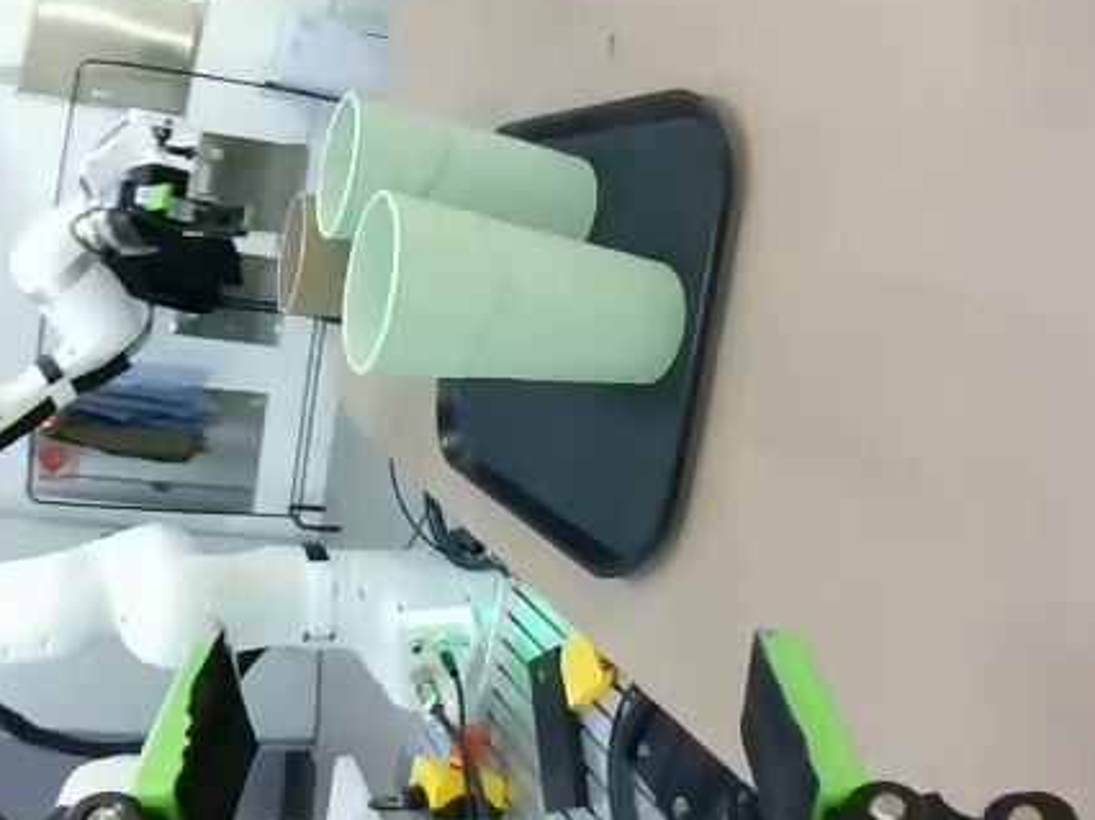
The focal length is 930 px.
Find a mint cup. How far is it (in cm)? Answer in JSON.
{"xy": [381, 145], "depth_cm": 49.4}
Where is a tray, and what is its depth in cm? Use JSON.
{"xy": [582, 458], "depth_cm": 54.8}
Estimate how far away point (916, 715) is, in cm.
30.2
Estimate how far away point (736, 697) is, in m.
0.40
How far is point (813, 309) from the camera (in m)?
0.38
